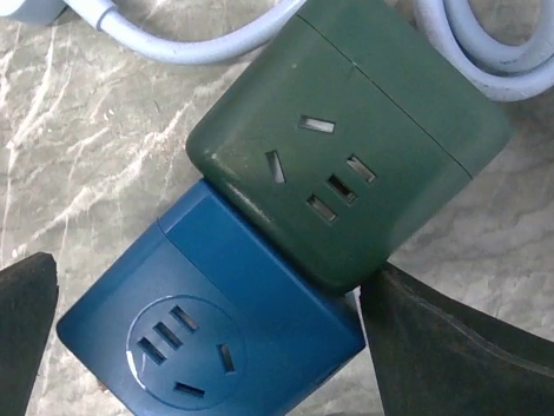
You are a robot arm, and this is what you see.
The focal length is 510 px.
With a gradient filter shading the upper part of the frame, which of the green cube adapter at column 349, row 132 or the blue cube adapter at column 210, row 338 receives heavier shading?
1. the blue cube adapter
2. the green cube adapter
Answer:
2.
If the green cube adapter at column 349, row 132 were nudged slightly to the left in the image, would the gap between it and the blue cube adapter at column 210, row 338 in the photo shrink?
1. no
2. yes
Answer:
2.
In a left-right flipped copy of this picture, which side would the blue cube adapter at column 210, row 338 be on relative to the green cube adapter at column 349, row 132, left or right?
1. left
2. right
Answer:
2.
